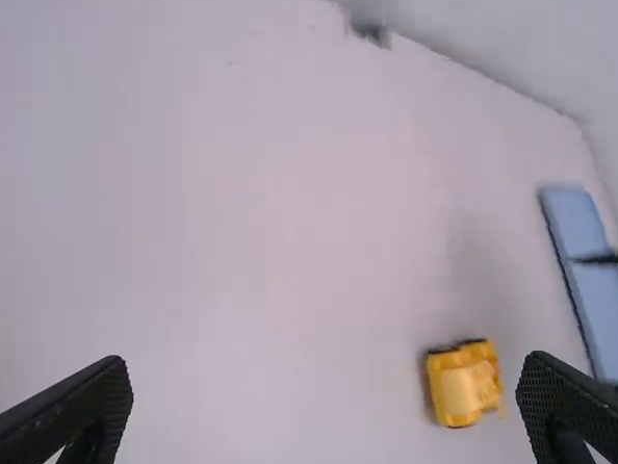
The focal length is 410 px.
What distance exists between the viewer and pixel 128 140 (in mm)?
226

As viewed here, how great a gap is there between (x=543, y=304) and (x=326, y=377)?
40.5 cm

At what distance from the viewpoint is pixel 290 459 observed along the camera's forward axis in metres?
0.24

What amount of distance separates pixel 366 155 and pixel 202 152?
161 mm

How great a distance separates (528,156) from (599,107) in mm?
366

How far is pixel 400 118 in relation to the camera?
0.41 m

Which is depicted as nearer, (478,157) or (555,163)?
(478,157)

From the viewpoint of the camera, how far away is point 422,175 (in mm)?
416

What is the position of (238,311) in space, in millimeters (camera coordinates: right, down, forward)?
(-42, 47, 244)

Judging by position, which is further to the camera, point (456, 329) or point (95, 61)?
point (456, 329)

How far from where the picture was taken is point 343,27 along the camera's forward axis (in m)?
0.39

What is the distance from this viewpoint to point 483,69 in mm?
611

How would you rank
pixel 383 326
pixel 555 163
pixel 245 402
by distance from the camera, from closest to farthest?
pixel 245 402 < pixel 383 326 < pixel 555 163

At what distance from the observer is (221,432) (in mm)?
219

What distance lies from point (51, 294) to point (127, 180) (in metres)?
0.07

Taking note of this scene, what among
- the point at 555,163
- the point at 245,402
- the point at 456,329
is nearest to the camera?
the point at 245,402

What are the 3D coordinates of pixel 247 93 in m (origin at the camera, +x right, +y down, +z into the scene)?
(-0.044, -0.099, 0.290)

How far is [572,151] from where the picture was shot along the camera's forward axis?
0.83 meters

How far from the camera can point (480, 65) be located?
60.0 centimetres

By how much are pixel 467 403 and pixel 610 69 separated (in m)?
0.69

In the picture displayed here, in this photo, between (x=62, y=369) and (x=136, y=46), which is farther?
(x=136, y=46)

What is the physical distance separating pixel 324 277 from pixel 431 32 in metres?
0.38

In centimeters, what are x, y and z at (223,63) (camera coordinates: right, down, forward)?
(-5.9, -11.7, 28.3)
